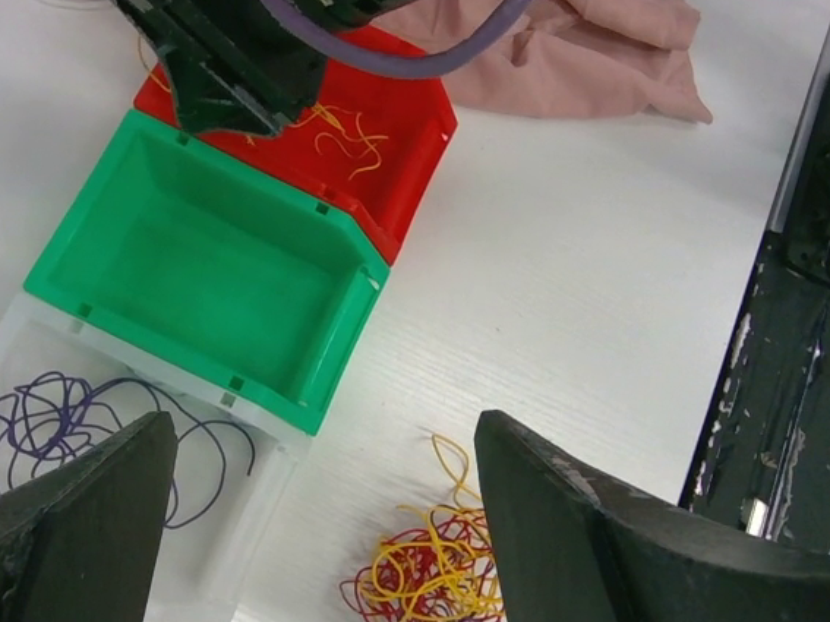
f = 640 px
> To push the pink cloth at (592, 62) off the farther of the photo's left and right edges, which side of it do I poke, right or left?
Right
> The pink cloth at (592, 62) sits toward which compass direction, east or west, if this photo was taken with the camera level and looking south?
West
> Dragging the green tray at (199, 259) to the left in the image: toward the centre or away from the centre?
Away from the centre
